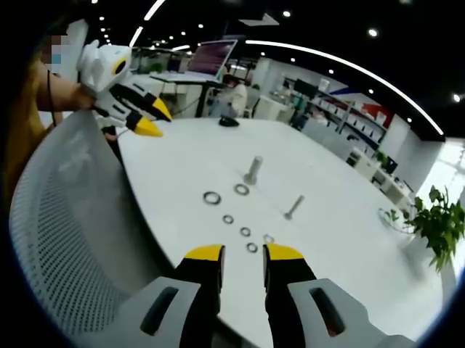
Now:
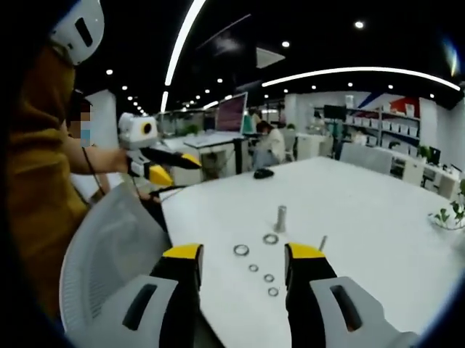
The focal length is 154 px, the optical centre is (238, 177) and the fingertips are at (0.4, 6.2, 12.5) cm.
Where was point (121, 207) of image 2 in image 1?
[79, 136]
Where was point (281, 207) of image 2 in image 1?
[258, 158]
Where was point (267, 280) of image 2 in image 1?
[244, 234]
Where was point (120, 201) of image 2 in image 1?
[78, 131]
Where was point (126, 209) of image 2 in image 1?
[84, 141]
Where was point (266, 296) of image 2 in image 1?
[245, 253]
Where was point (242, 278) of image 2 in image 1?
[216, 230]
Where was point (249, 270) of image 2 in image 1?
[223, 221]
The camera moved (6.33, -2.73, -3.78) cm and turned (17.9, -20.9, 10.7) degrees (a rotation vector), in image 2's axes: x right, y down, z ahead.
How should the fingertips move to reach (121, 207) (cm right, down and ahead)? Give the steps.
In image 1: (79, 136)
Lens distortion: too large to triangulate
Estimated depth ~ 22.5 cm
Right of the camera ~ -22.2 cm
Down from the camera ~ 5.8 cm
Offset = (right, down, depth) - fingertips = (-22.2, 5.8, 22.5) - (0.4, 6.2, 12.5) = (-22.6, -0.4, 10.0) cm
Is that point where the fingertips would close? no
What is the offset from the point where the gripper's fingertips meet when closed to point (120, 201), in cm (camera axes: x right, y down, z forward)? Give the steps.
In image 1: (78, 131)
Lens distortion: too large to triangulate
Estimated depth ~ 22.8 cm
Right of the camera ~ -22.5 cm
Down from the camera ~ 4.7 cm
Offset = (right, down, depth) - fingertips = (-22.5, 4.7, 22.8) - (0.4, 6.2, 12.5) = (-22.9, -1.5, 10.3) cm
Is that point where the fingertips would close? no
